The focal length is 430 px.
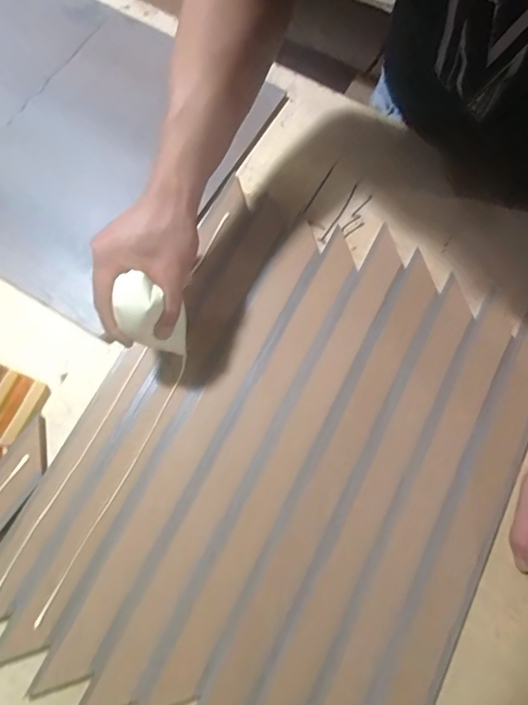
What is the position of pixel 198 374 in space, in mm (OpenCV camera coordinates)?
(-65, 22, 445)

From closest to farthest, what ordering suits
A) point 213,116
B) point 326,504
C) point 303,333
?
point 213,116, point 326,504, point 303,333

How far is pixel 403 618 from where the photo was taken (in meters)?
0.38

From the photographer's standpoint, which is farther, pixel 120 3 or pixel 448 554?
pixel 120 3

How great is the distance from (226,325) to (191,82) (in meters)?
0.21

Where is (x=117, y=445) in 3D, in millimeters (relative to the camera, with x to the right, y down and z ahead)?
(-143, 91, 431)

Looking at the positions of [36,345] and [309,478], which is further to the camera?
[36,345]

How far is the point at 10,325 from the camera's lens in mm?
479

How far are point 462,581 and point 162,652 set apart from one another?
0.28m

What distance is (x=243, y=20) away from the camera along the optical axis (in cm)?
34.3

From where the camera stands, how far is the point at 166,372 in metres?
0.44

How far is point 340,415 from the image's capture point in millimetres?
430

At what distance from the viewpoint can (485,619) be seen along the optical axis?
38.6 cm

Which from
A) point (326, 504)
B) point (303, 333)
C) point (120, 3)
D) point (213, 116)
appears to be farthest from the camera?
point (120, 3)

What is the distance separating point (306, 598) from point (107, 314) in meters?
0.31

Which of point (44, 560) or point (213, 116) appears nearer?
point (213, 116)

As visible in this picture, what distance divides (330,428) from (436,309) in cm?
17.2

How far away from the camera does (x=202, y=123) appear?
1.177 feet

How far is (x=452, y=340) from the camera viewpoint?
1.484 feet

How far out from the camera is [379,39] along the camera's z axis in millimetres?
1409

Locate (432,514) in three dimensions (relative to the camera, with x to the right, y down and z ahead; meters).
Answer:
(0.163, 0.156, 0.407)

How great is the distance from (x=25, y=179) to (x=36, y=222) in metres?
0.07

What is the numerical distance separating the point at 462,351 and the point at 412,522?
7.21 inches
